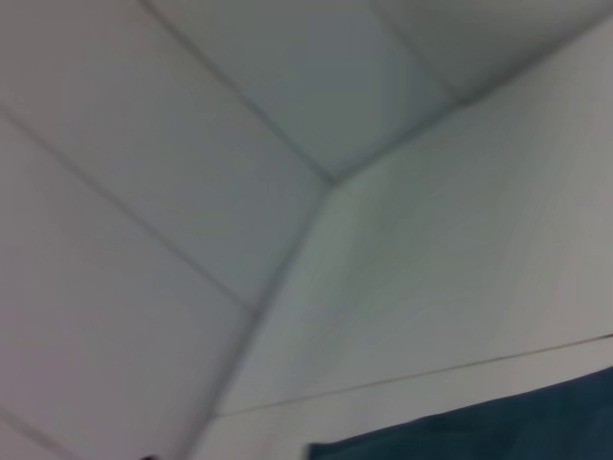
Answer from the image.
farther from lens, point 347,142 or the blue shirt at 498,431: Point 347,142
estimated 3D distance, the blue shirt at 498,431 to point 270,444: 37.7 cm
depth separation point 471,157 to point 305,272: 23.7 cm
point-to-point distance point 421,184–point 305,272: 29.8 cm
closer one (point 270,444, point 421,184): Point 270,444
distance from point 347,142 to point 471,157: 36.1 cm
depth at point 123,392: 93.8 cm
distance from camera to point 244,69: 114.2 cm
